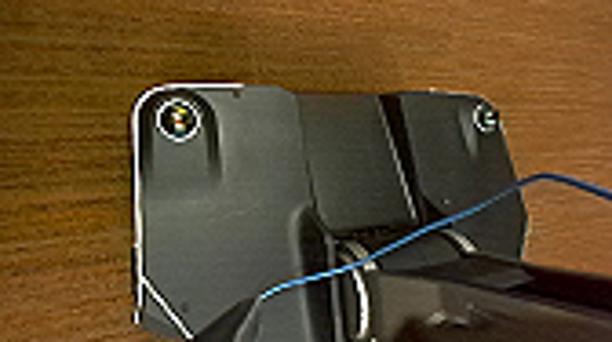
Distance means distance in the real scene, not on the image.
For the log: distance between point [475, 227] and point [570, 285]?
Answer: The segment joining point [475, 227] and point [570, 285] has a length of 282mm.
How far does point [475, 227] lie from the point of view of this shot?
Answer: Seen from the camera, point [475, 227] lies at a depth of 567mm.
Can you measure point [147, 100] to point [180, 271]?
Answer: The real-world distance between point [147, 100] and point [180, 271] is approximately 221mm.
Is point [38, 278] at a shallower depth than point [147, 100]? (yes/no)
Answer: No.
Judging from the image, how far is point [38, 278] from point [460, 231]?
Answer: The distance of point [38, 278] from point [460, 231] is about 743mm.
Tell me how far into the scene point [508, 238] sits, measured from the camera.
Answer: The distance from the camera to point [508, 238] is 591mm.
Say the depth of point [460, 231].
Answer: The depth of point [460, 231] is 551mm.
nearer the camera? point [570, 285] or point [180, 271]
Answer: Between point [570, 285] and point [180, 271], the one more in the foreground is point [570, 285].
